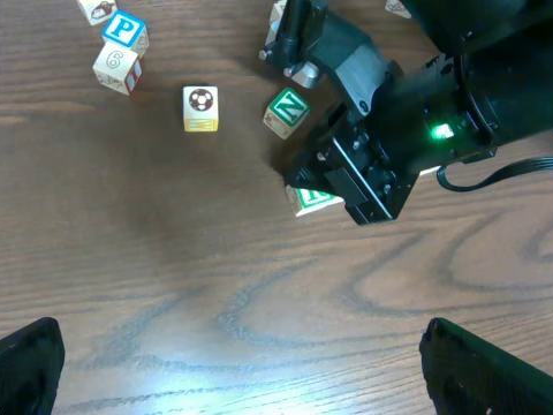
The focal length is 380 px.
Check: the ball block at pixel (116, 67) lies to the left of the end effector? Yes
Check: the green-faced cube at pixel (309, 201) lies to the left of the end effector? No
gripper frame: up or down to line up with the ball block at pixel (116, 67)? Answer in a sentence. To aim directly at the ball block at pixel (116, 67), the end effector must shift, in its own frame, up.
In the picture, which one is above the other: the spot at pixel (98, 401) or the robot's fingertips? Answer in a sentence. The robot's fingertips appear above the spot at pixel (98, 401) in the picture.
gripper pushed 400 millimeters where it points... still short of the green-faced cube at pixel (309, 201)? No
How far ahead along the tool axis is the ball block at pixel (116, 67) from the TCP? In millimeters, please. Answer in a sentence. The approach-axis offset between the TCP and the ball block at pixel (116, 67) is 273 millimeters.
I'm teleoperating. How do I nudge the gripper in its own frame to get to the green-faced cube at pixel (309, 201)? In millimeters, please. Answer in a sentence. The hand-frame displacement from the fingertips to the green-faced cube at pixel (309, 201) is 60 millimeters right, 64 millimeters down and 221 millimeters forward.
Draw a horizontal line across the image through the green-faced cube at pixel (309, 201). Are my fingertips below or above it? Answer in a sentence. The fingertips appear below the green-faced cube at pixel (309, 201) in the image.
